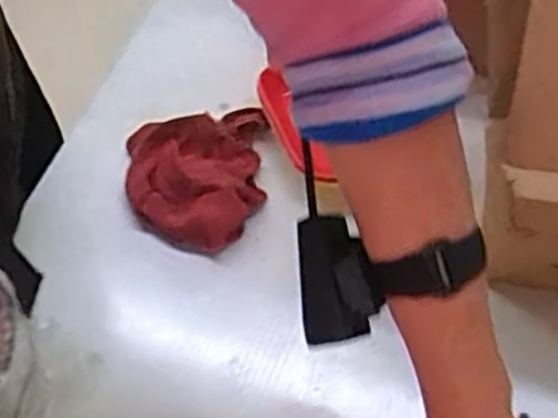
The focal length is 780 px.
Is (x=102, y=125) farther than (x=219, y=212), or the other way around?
(x=102, y=125)

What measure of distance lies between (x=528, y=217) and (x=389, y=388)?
16.8cm

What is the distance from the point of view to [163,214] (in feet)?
2.243

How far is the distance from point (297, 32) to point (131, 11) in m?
0.467

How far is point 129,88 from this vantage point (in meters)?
0.863

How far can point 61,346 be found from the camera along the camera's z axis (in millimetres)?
536

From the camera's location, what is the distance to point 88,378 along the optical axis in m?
0.533

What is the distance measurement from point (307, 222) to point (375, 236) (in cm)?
4.5

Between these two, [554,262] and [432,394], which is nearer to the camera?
[432,394]

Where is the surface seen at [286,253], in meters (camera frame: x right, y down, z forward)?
(0.007, 0.040, 0.701)

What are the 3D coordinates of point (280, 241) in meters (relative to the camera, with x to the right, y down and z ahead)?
(0.001, 0.029, 0.709)

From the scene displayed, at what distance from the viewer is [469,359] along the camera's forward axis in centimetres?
39.3

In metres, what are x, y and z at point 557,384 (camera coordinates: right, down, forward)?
(0.244, 0.154, 0.679)

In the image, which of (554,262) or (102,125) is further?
(102,125)

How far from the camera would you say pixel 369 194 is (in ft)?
1.288

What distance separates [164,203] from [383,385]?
245 millimetres

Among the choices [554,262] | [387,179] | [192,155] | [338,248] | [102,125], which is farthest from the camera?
[102,125]

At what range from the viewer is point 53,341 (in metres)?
0.535

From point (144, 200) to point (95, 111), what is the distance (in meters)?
0.201

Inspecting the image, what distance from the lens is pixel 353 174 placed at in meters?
0.395

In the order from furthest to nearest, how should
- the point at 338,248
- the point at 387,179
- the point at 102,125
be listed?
the point at 102,125, the point at 338,248, the point at 387,179

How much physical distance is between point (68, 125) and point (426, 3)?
0.500 meters

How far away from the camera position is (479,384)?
39.3 cm
